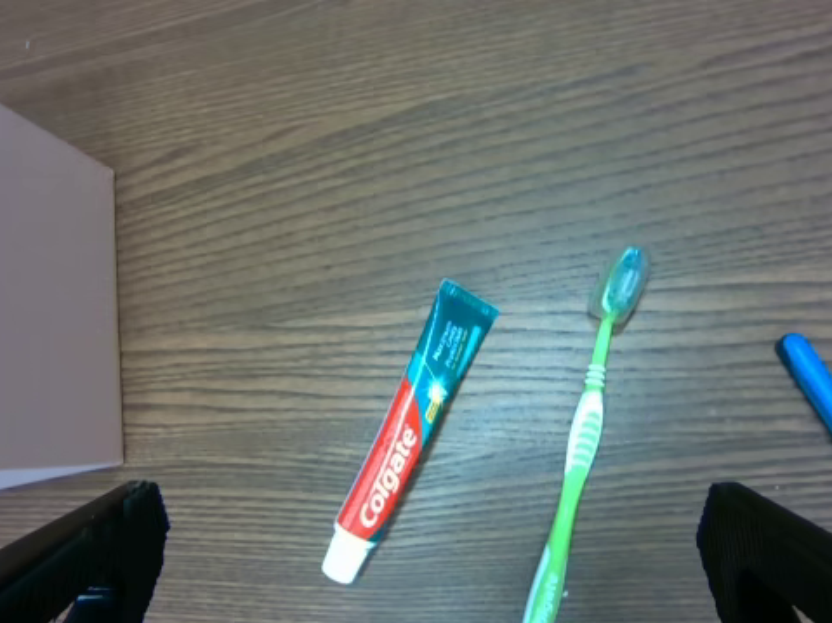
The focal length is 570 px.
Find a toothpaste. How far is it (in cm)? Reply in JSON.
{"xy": [461, 318], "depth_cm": 27.0}
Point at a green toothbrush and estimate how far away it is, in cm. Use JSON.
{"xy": [620, 288], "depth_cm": 24.9}
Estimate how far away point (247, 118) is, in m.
0.34
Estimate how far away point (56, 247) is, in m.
0.30
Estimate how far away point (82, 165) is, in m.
0.33
